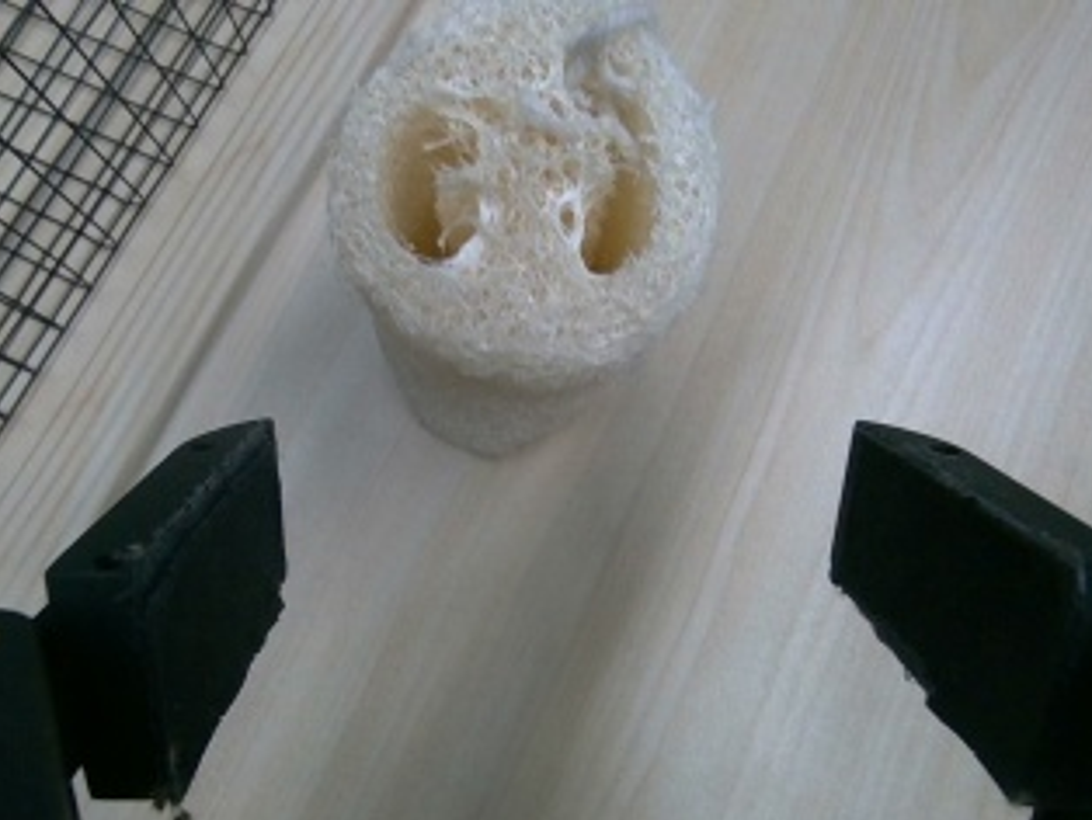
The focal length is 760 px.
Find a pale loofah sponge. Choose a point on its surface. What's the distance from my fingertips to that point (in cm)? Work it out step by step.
Where the fingertips would meet: pixel (558, 467), depth ≈ 11.4 cm
Pale loofah sponge: pixel (526, 161), depth ≈ 11.5 cm
Forward = object depth - fingertip depth = 11.5 - 11.4 = 0.1 cm
Right of the fingertips ≈ -0.5 cm
Down from the fingertips ≈ -4.7 cm
Total distance = √(forward² + right² + down²) = √(0.1² + (-0.5)² + (-4.7)²) = 4.7 cm
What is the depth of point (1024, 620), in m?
0.069
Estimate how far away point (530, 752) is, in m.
0.171
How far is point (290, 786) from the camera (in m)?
0.171
